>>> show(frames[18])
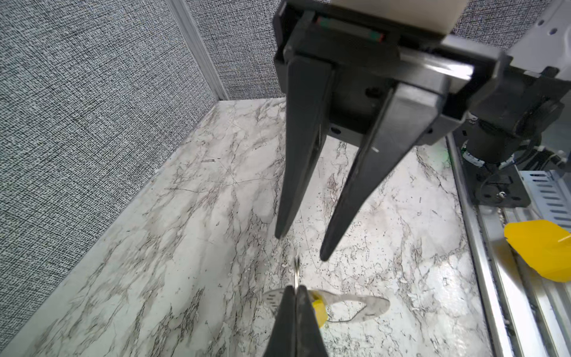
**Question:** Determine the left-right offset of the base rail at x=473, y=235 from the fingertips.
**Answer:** Right: 26.4cm

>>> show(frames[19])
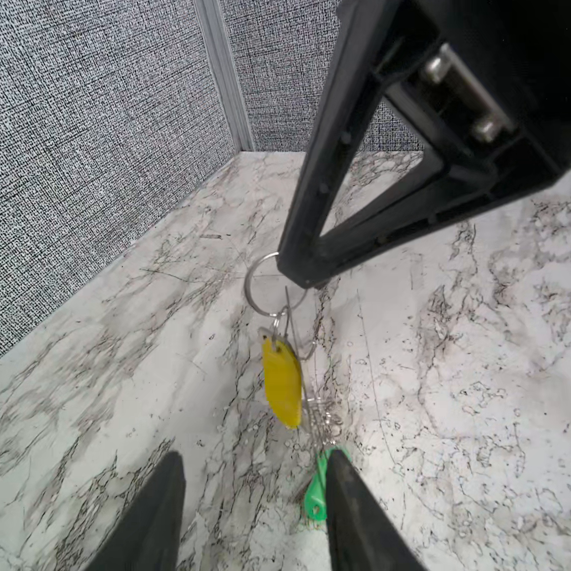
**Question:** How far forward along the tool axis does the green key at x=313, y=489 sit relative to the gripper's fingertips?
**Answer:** 9.4cm

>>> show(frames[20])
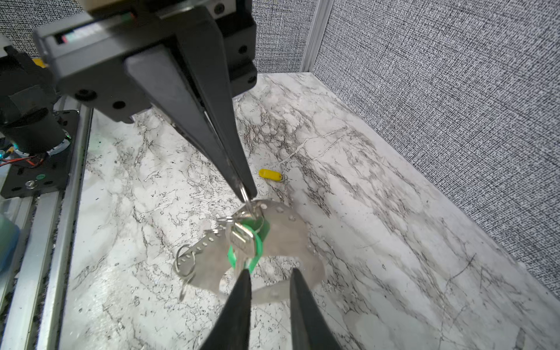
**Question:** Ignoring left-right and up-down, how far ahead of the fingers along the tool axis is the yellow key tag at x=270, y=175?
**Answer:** 29.1cm

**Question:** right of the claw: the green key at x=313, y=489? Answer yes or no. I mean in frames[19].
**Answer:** Yes

